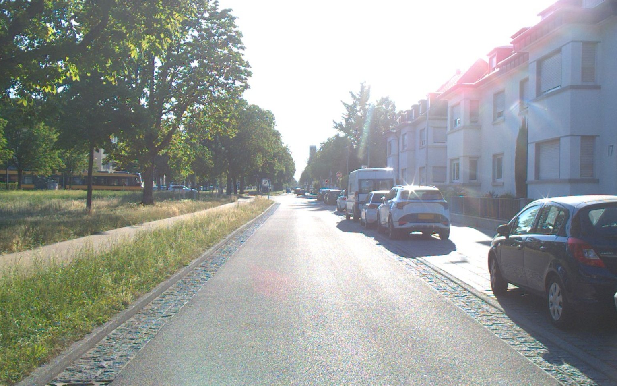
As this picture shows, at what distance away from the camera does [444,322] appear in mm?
7797

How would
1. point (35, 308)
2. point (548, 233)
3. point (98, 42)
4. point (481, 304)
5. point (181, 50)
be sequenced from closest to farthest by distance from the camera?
point (35, 308), point (548, 233), point (481, 304), point (98, 42), point (181, 50)

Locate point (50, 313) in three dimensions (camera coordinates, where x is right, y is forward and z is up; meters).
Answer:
(-2.80, 7.07, -1.24)

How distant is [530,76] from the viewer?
26119 millimetres

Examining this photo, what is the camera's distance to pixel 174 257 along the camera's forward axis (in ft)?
43.8

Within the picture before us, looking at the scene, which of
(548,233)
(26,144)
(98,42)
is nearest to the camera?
(548,233)

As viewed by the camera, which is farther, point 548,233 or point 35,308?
point 548,233

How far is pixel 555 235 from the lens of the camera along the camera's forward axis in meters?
7.95

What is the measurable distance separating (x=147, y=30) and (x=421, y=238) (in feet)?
36.6

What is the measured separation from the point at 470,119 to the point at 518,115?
6.28m

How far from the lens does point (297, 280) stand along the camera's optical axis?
11015mm

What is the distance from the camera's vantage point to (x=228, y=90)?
106 feet

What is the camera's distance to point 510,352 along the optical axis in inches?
257

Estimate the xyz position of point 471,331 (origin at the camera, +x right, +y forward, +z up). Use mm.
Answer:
(1835, 7299, -1485)

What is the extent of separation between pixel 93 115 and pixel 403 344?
18643 mm

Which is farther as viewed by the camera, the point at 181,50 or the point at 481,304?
the point at 181,50

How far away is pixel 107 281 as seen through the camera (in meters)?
8.72

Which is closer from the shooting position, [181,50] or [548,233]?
[548,233]

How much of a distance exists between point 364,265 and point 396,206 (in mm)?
7284

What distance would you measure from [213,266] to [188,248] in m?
1.35

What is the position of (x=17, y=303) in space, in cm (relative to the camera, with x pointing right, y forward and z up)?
(-311, 696, -112)

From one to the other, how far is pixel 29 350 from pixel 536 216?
654cm

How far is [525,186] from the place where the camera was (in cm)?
2745
